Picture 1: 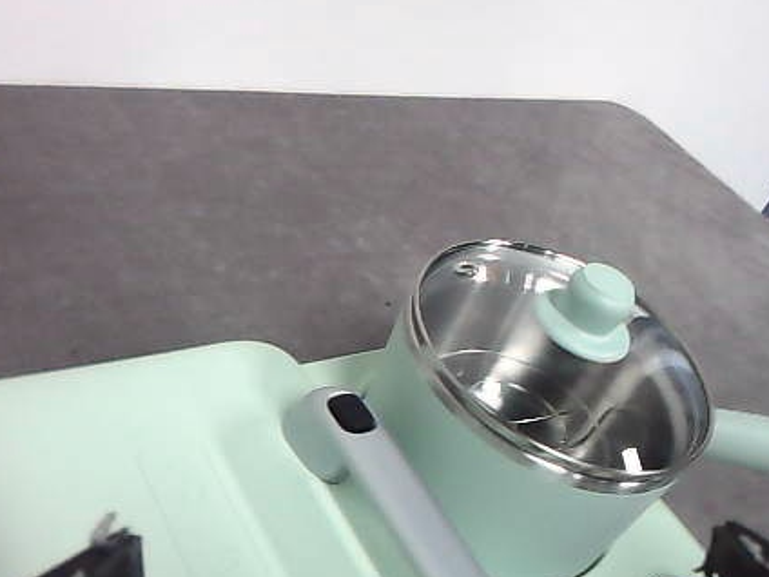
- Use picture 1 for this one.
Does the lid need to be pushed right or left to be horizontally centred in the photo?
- Left.
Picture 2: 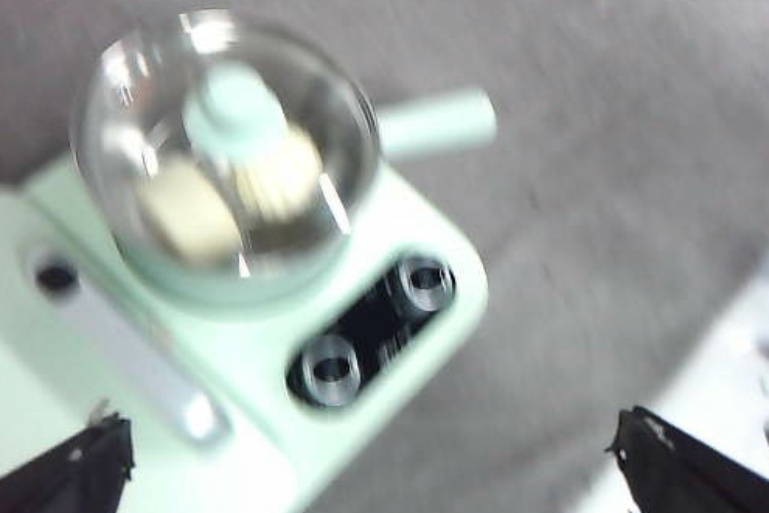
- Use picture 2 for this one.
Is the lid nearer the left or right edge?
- Left.
